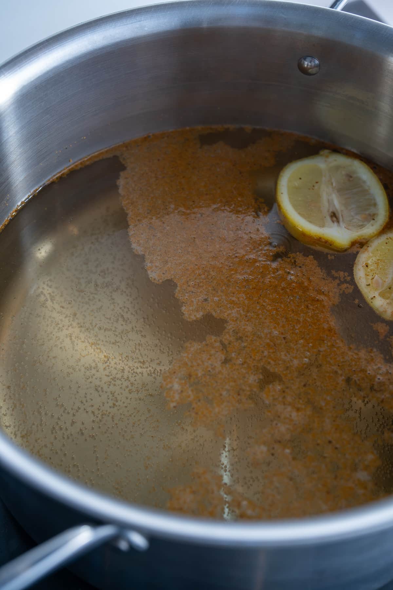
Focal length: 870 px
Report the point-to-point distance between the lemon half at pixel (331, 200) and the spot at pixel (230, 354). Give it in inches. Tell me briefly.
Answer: Roughly 4.1 inches.
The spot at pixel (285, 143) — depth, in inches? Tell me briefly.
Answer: 19.6 inches, roughly.
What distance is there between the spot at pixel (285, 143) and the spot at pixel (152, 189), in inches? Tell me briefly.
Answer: It comes to 3.2 inches.
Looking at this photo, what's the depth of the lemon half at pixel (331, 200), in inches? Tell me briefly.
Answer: It's about 18.3 inches away.
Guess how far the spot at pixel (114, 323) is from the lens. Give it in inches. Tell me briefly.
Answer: That's 17.1 inches.
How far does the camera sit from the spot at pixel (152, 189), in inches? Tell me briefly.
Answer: Maybe 18.8 inches.
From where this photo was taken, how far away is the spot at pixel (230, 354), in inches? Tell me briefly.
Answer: 16.6 inches.
